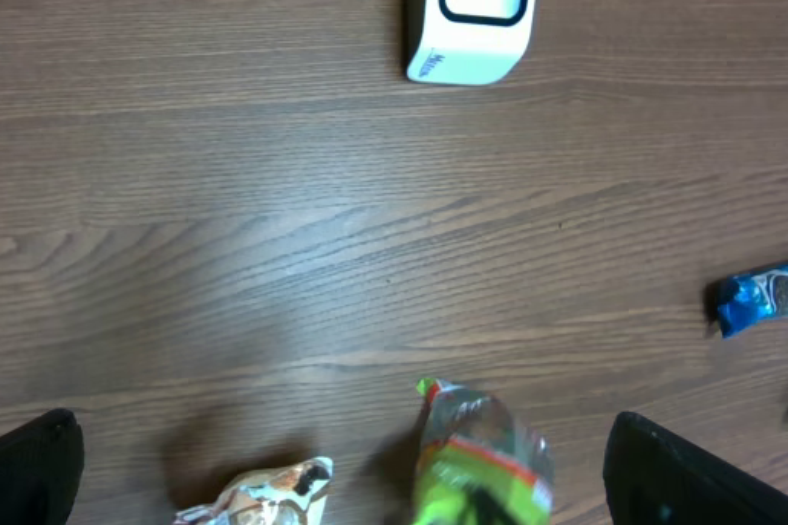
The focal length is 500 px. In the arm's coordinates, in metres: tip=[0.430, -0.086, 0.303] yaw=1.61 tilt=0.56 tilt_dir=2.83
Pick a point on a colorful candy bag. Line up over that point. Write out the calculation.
Colorful candy bag: pixel (482, 493)
Going straight down, the gripper lands at: (254, 329)
Offset right in the image ≈ 0.139 m
Offset up in the image ≈ -0.097 m
Image right, in the arm's axes = (cos(yaw), sin(yaw)) = (cos(1.61), sin(1.61)) = (-0.039, 0.999)
Image up, in the arm's axes = (-sin(yaw), cos(yaw)) = (-0.999, -0.039)
Move = offset right · image right + offset up · image up = 0.139 · (-0.039, 0.999) + (-0.097) · (-0.999, -0.039) = (0.091, 0.143) m
New position = tip + move = (0.430, -0.086) + (0.091, 0.143) = (0.521, 0.057) m
Distance to move = √(0.091² + 0.143²) = 0.169 m
Lined up before moving (within 0.02 m)? 0.169 ≥ 0.02, so no
